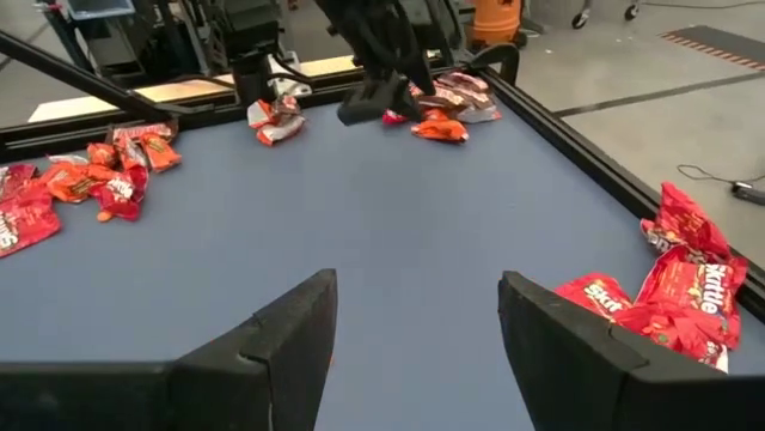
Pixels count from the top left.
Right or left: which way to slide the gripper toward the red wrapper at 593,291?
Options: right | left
right
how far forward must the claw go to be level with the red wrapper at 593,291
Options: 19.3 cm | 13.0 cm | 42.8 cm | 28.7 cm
19.3 cm
